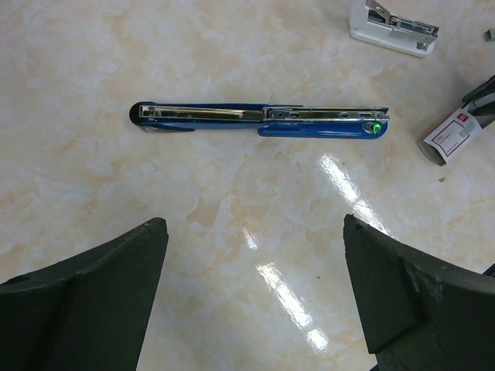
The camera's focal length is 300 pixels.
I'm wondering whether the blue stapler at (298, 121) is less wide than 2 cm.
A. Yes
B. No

B. No

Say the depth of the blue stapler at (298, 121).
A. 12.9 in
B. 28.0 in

A. 12.9 in

